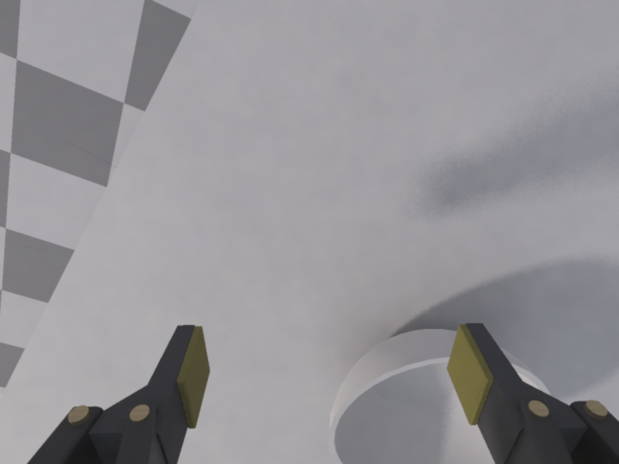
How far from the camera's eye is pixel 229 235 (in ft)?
0.582

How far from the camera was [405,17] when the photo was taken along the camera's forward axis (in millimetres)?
135

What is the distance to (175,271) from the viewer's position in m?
0.186

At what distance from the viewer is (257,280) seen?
0.625ft

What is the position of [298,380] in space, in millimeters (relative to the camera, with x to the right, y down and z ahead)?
(-6, 90, 228)

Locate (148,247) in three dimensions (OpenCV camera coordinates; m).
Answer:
(-0.077, 0.007, 0.179)

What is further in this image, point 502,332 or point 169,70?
point 502,332

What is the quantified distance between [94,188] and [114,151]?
21 mm

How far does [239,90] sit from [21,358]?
19.7 cm

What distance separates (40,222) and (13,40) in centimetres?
7.6

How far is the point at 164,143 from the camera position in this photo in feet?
0.509

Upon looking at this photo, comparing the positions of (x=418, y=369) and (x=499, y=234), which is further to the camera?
(x=418, y=369)

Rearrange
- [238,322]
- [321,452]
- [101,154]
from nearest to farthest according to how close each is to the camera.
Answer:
[101,154]
[238,322]
[321,452]

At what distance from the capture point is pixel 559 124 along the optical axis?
0.511 feet

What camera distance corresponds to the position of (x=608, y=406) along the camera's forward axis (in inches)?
9.78

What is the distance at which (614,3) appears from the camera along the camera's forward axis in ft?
0.443

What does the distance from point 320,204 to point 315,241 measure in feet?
0.064
